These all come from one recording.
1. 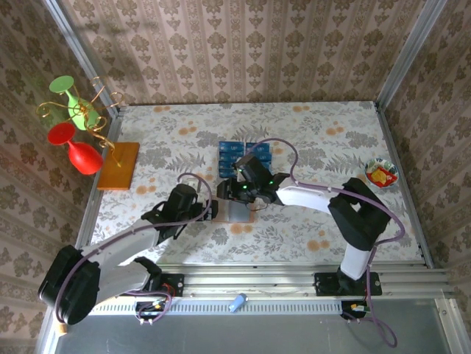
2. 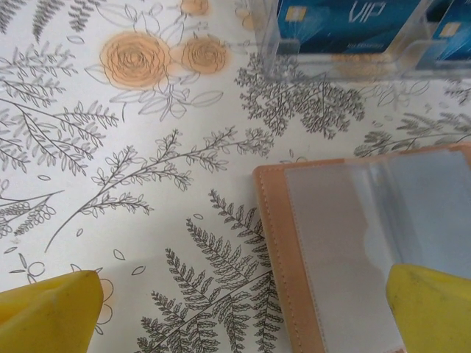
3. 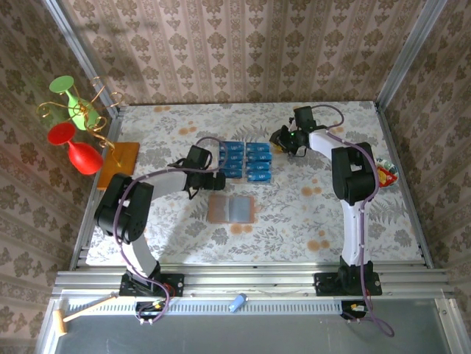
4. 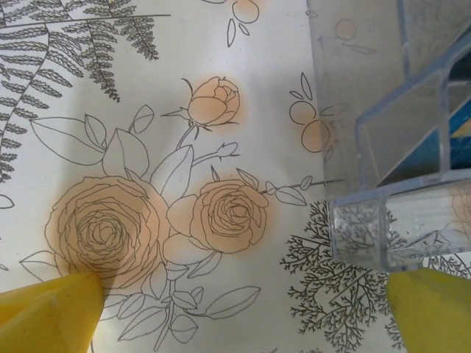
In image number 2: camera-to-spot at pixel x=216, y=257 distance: 147 mm
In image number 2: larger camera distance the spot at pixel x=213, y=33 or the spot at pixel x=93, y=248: The spot at pixel x=213, y=33
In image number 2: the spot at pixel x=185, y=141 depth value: 162 mm
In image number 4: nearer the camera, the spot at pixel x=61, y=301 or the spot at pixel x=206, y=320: The spot at pixel x=61, y=301
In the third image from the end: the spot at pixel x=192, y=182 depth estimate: 156 mm
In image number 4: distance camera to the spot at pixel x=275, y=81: 103 mm
